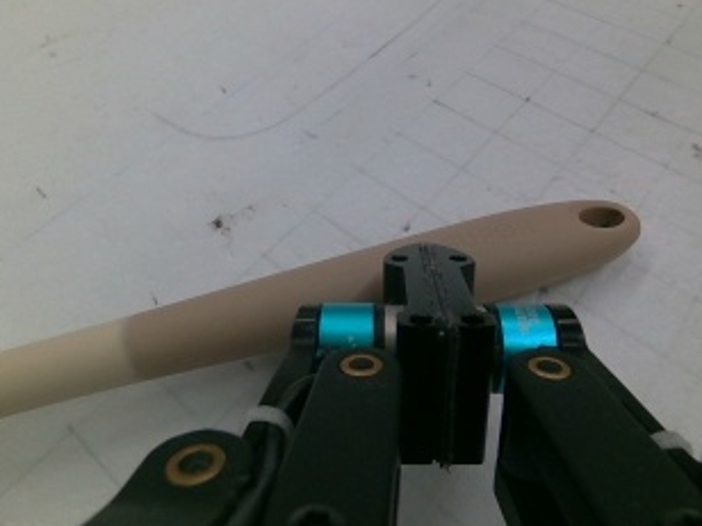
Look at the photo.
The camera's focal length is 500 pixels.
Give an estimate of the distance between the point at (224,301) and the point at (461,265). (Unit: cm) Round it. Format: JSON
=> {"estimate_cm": 4}
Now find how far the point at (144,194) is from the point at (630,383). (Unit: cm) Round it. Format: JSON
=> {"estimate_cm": 14}
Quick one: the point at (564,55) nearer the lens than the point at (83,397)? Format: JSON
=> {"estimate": false}
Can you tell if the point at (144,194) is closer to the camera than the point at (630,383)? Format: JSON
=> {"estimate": false}
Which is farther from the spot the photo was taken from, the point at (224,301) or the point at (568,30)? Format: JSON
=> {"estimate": "point at (568,30)"}
